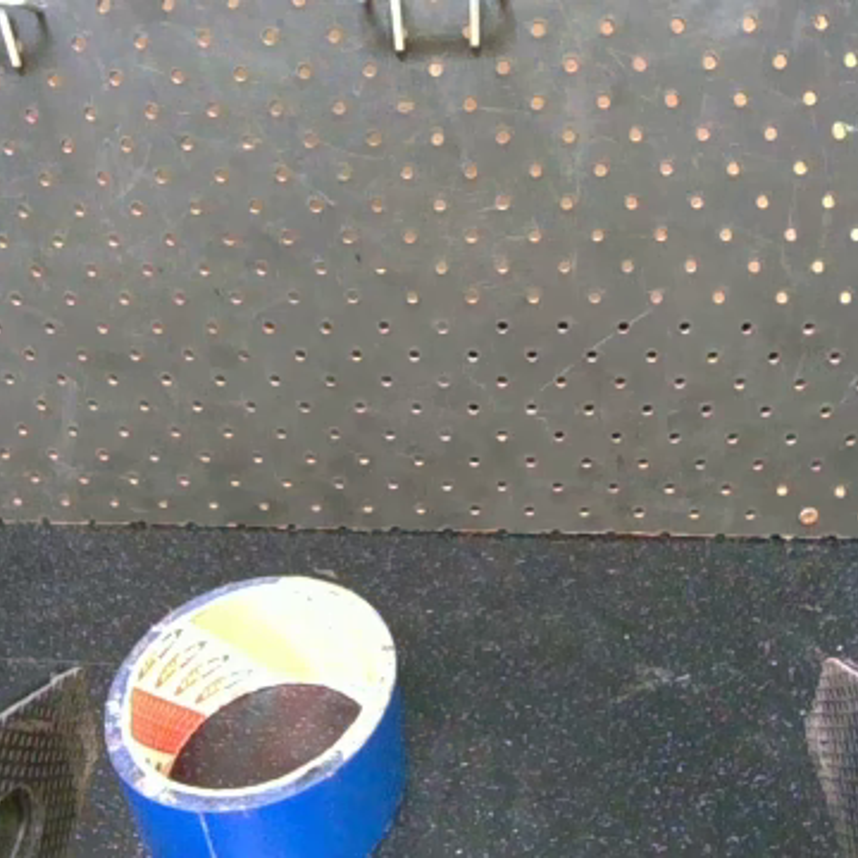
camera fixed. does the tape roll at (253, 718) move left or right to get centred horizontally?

Right

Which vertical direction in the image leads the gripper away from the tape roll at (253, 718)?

Up

